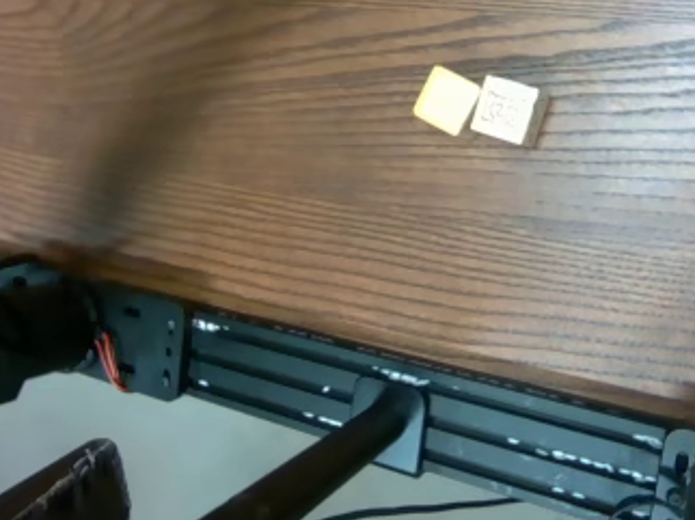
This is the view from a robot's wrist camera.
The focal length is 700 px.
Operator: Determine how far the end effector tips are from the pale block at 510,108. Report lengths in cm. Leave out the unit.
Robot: 29.4
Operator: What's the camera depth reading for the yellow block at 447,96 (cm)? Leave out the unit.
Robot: 38.1
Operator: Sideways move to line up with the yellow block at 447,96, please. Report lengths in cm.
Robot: 2.3 to the right
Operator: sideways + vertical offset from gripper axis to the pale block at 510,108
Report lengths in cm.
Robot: 5.5 to the right, 2.7 down
